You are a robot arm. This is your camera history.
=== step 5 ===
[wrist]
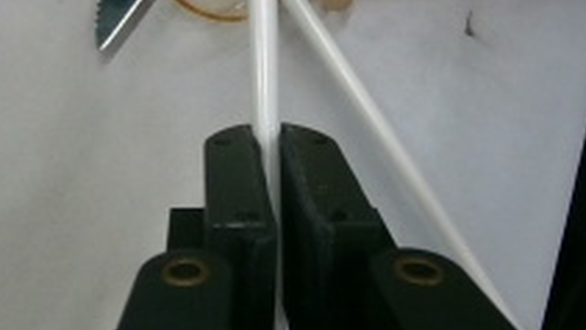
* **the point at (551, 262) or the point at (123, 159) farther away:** The point at (551, 262).
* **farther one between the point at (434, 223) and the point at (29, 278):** The point at (434, 223).
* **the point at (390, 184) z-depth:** 17.0 centimeters.
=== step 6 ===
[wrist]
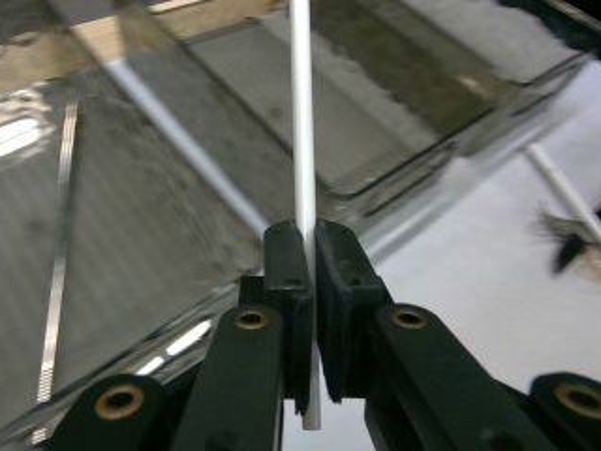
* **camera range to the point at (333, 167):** 32.2 centimeters.
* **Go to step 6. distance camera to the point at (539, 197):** 34.9 centimeters.
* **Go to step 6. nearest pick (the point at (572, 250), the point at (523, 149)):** The point at (572, 250).
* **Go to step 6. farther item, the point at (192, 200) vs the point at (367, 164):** The point at (367, 164).
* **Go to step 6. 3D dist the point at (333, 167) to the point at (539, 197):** 17.5 centimeters.
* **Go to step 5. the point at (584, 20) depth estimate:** 21.3 centimeters.
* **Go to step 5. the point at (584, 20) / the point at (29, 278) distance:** 19.2 centimeters.
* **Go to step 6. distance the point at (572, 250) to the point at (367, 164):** 16.3 centimeters.
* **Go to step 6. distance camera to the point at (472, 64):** 31.3 centimeters.
